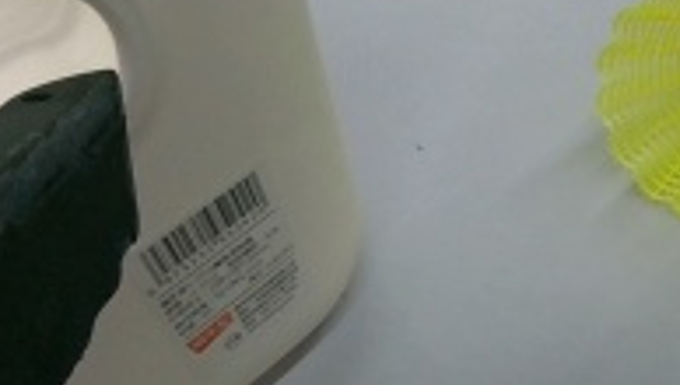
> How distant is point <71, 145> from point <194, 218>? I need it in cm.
Around 5.5 cm.
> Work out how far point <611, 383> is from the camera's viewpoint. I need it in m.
0.160 m from the camera.
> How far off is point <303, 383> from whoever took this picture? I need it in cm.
Roughly 17.9 cm.
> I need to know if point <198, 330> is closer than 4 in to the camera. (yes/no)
no
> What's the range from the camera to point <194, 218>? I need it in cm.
The camera is 14.1 cm from point <194, 218>.
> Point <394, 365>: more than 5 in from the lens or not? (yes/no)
yes
